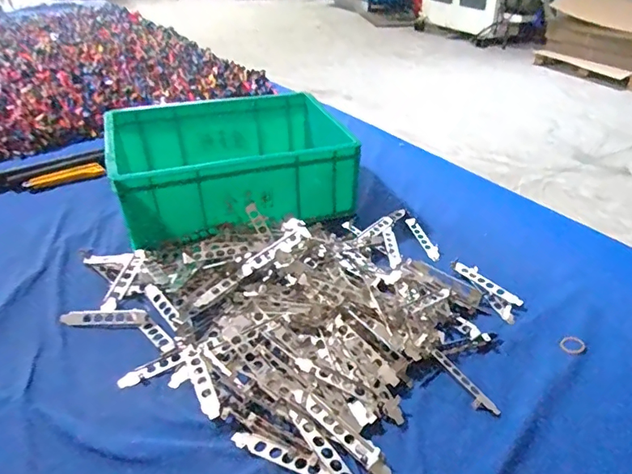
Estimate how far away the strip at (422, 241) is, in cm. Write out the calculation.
Opposite edges: (410, 217), (438, 260)
True size ≈ 9.0 cm
Apparent size = √((438 − 410)² + (260 − 217)²) = 51 px
Focal length ≈ 480 px
Distance from the camera = focal length × true size ÷ apparent size = 480 × 9.0 ÷ 51 = 84.7 cm
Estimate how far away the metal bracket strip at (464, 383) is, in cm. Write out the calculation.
Opposite edges: (431, 351), (495, 415)
True size ≈ 11.1 cm
Apparent size = √((495 − 431)² + (415 − 351)²) = 91 px
Distance from the camera = focal length × true size ÷ apparent size = 480 × 11.1 ÷ 91 = 58.5 cm
